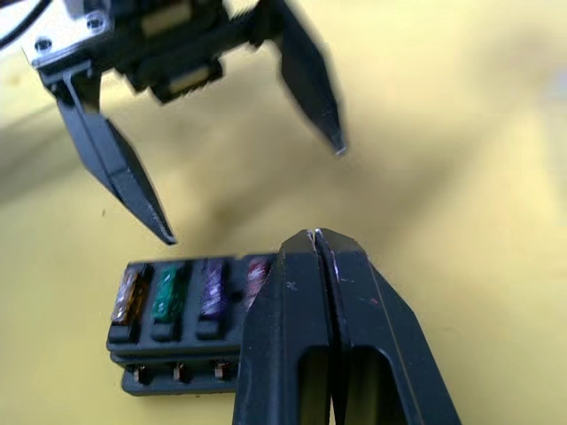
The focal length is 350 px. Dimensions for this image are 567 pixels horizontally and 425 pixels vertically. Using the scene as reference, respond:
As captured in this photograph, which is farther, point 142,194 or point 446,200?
point 446,200

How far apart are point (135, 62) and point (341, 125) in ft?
0.294

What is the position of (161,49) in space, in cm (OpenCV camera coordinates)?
(-5.0, -6.6, 14.5)

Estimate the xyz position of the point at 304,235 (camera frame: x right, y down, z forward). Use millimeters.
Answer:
(5, 7, 88)

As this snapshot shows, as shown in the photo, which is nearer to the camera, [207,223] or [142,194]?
[142,194]

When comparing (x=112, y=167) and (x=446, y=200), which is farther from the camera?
(x=446, y=200)

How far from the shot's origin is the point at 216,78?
0.166 metres

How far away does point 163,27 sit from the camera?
0.137 metres

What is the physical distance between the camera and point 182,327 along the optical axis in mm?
124

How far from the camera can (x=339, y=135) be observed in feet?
0.477

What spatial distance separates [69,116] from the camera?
126 millimetres

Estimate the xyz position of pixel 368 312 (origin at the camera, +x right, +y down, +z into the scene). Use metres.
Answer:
(0.015, 0.019, 0.063)

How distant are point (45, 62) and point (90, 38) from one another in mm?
18

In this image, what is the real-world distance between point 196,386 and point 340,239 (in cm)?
8.6

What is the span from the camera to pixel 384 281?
72mm

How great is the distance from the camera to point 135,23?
13.1 cm

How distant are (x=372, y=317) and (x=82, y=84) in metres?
0.133

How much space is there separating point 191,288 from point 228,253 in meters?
0.038

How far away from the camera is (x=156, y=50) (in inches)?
5.66

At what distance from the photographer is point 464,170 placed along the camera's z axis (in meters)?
0.182

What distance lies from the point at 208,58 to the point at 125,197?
3.07 inches
